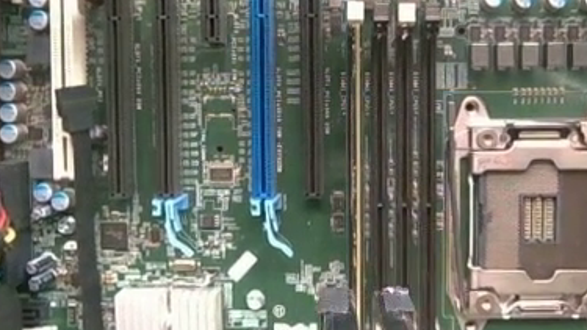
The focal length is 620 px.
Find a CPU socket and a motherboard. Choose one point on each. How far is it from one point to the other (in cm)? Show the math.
CPU socket: pixel (537, 188), depth ≈ 26.1 cm
Motherboard: pixel (367, 82), depth ≈ 26.3 cm
Offset in the image plane ≈ 8.5 cm
Depth offset = 26.3 - 26.1 = 0.2 cm
Straight-line distance = √(offset in the image plane² + depth offset²) = √(8.5² + 0.2²) = 8.5 cm
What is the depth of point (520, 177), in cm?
26.1
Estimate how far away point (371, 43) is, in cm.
26.0
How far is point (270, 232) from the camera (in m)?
0.252
